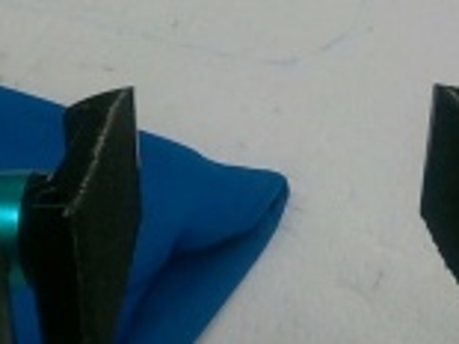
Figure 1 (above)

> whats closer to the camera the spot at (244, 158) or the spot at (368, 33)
The spot at (244, 158) is nearer the lens.
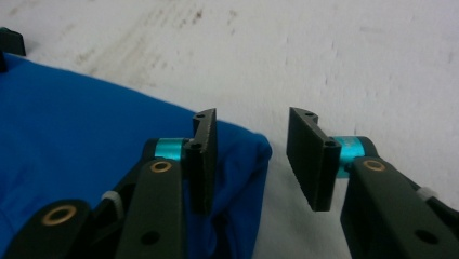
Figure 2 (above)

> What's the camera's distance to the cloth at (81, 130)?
About 15.5 centimetres from the camera.
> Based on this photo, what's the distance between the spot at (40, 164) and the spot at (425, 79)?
Roughly 22.4 centimetres.
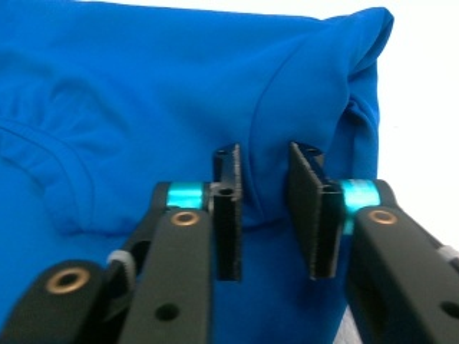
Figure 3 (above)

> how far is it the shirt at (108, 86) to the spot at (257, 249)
That's roughly 11.9 centimetres.
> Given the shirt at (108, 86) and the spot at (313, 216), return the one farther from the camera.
It's the shirt at (108, 86).
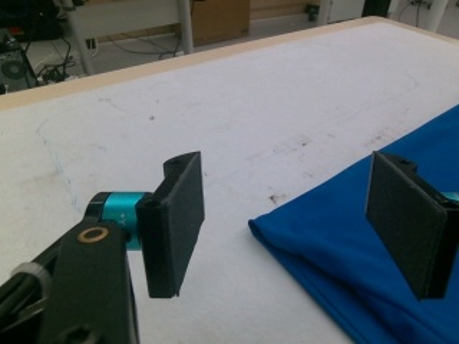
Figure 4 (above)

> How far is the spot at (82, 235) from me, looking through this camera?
It's roughly 7.2 centimetres from the lens.
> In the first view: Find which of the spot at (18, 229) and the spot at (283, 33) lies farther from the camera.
The spot at (283, 33), by depth.
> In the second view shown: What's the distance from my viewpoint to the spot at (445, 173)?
9.3 centimetres.
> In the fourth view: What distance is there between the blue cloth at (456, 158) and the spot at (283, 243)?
About 19.2 centimetres apart.
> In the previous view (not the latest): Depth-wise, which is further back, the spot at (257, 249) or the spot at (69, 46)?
My answer is the spot at (69, 46).
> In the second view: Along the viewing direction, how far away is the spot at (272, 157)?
Looks like 10.7 centimetres.
